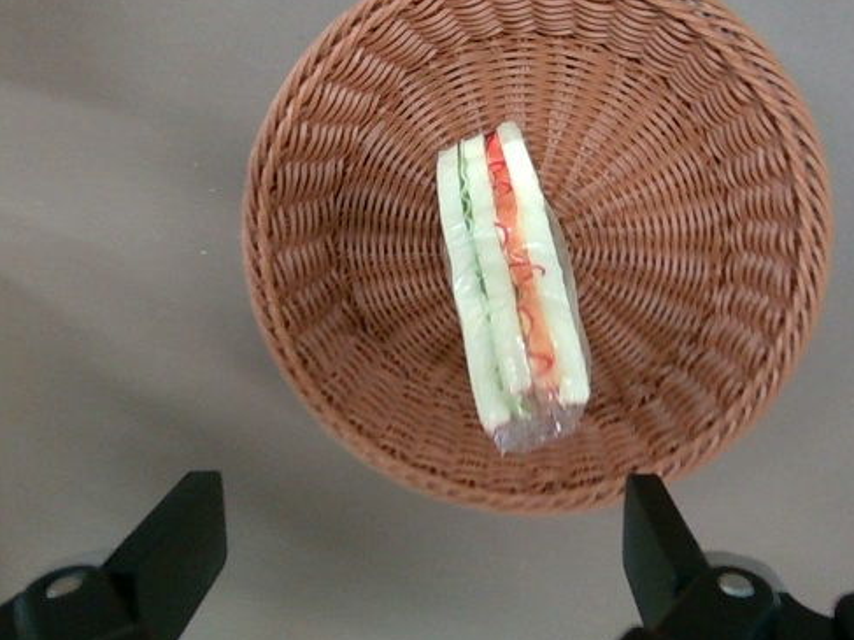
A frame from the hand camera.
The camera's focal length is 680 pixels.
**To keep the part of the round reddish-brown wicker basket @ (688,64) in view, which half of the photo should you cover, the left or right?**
left

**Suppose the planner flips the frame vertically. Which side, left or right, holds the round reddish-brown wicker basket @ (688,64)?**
right

